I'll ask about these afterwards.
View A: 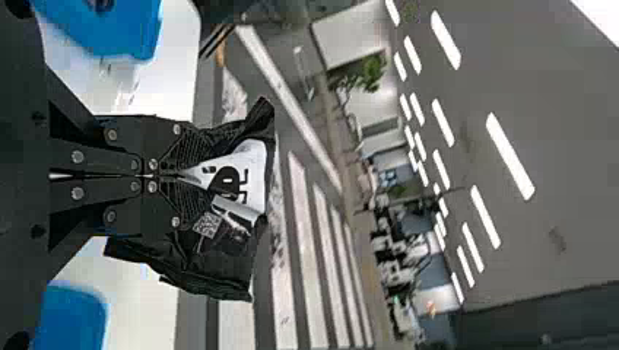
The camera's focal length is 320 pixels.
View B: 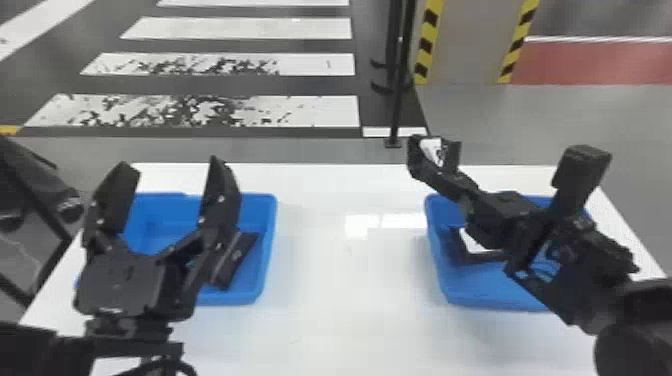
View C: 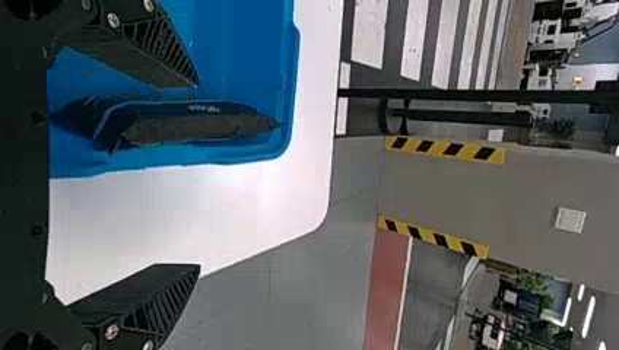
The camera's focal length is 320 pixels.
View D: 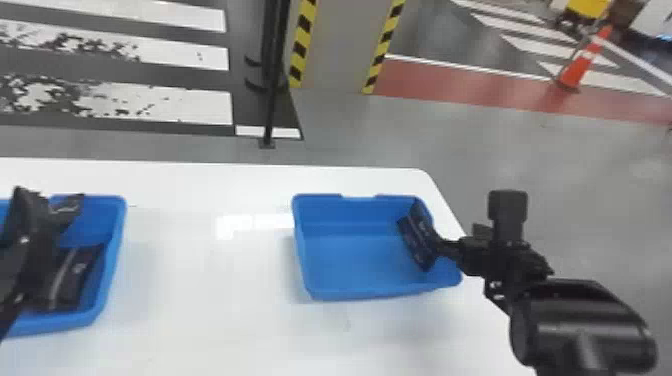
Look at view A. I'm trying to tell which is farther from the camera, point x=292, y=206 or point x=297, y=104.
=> point x=297, y=104
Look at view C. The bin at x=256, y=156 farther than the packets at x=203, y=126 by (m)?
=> 0.06
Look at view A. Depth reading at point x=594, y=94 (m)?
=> 2.39
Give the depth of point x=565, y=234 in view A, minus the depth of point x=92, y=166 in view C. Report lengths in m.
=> 3.05
